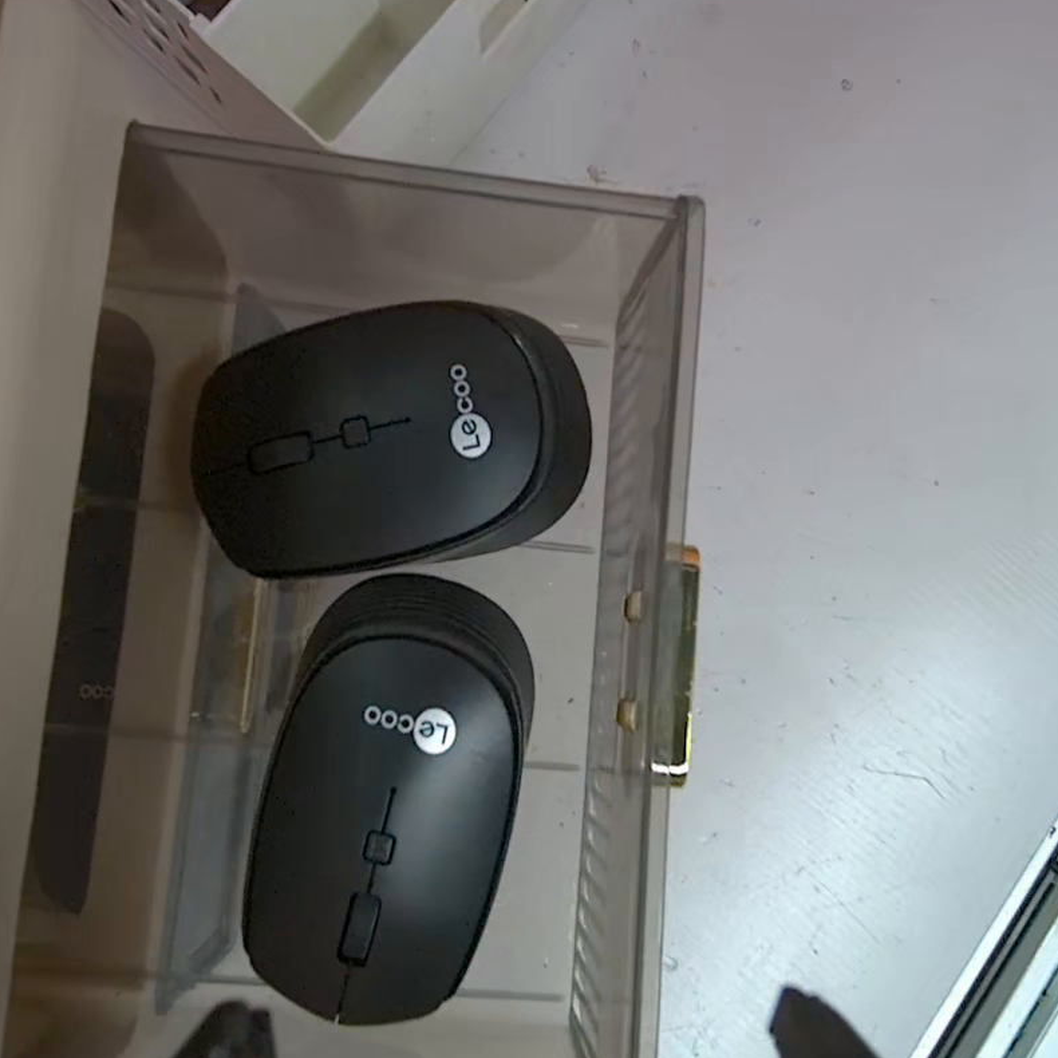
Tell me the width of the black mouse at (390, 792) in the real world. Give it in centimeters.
6.0 cm
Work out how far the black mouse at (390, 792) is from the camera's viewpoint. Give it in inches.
8.4 in
